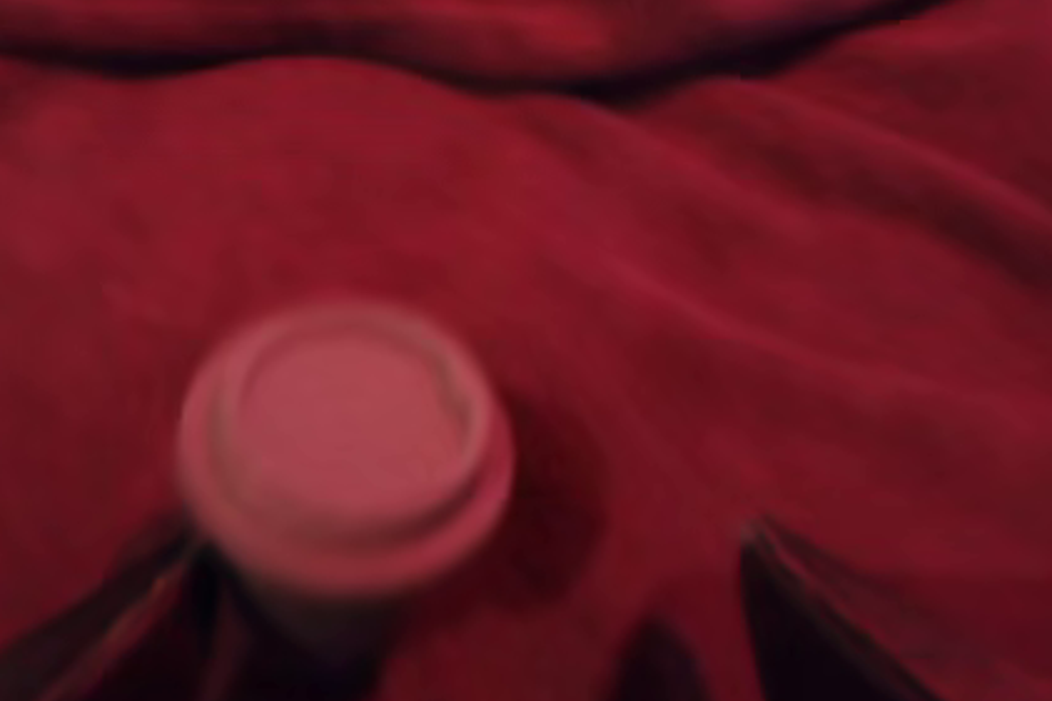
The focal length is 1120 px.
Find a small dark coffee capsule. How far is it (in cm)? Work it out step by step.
Position in the image: (340, 452)
Opposite edges: (196, 525), (488, 379)
Apparent span = sqrt((488 - 196)**2 + (525 - 379)**2) = 326 px
Real span ~ 3.5 cm
Distance = focal length * real span / apparent span = 1120 * 3.5 / 326 = 12.0 cm
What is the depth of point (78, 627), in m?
0.103
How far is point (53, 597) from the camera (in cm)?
14.1
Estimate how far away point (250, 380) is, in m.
0.120
